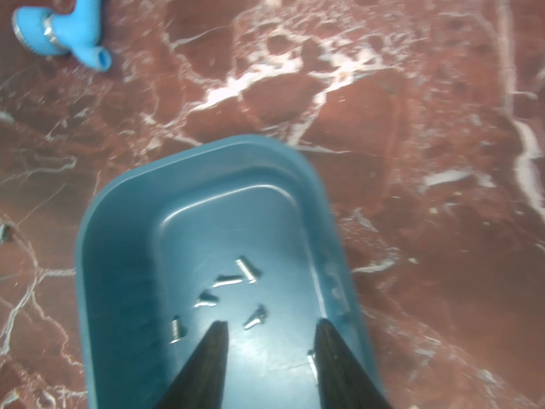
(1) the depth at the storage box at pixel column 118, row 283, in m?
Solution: 0.16 m
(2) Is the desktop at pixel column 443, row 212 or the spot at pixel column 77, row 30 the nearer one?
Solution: the desktop at pixel column 443, row 212
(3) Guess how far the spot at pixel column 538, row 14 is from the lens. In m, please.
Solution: 0.19 m
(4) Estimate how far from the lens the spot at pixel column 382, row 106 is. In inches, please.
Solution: 8 in
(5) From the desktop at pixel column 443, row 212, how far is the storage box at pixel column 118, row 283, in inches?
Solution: 10 in
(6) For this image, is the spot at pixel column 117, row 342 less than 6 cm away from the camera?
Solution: no
